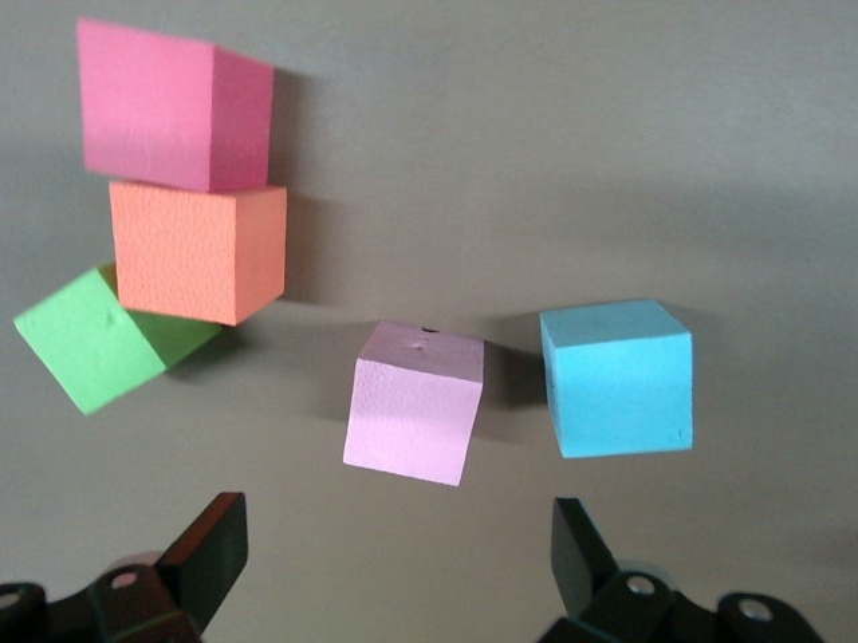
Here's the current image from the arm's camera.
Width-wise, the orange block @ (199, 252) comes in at 8.1 cm.
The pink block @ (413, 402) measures 6.0 cm across.
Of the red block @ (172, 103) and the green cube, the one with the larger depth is the green cube.
